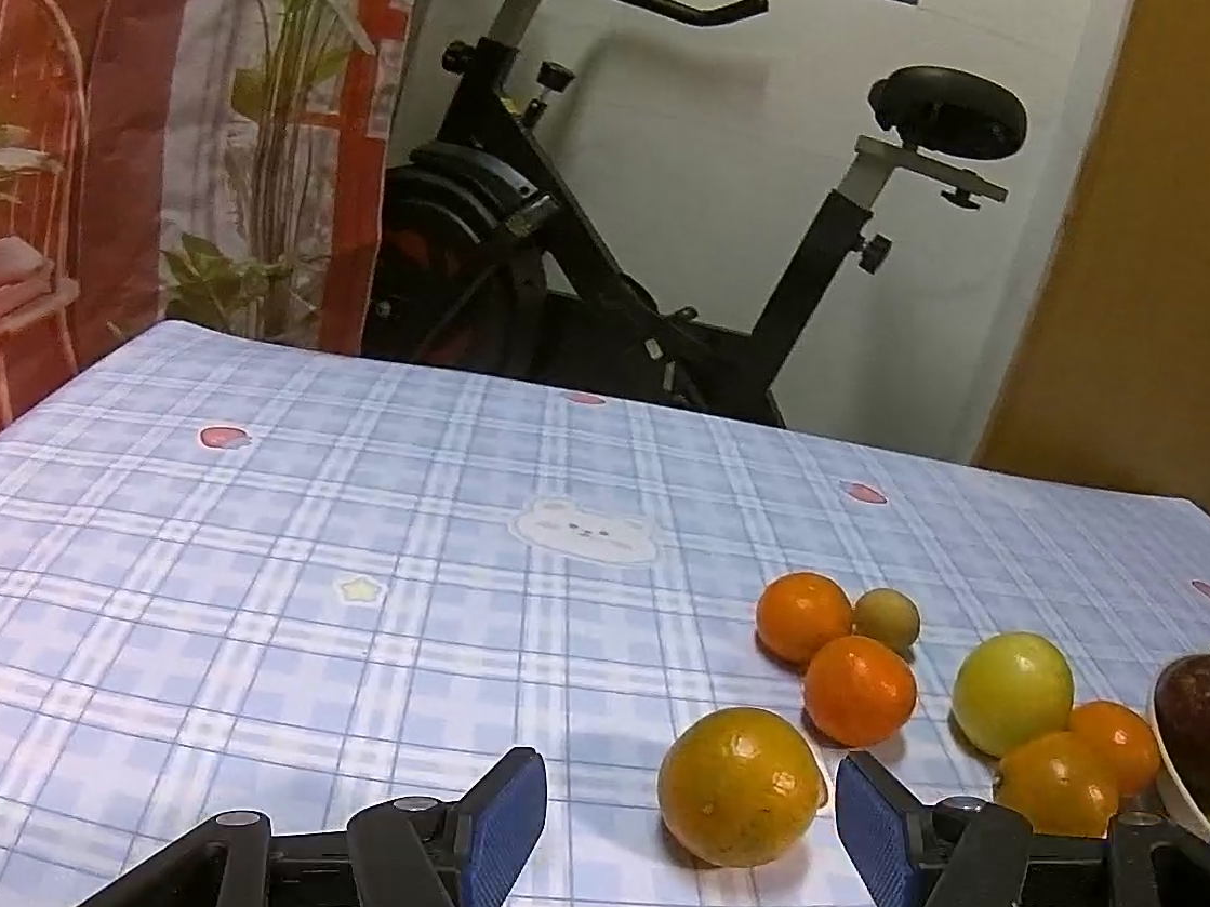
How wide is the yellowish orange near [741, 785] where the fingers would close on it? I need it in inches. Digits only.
1.7
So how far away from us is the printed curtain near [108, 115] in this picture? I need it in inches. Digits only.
21.6
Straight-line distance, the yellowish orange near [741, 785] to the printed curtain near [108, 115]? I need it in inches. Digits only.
33.5
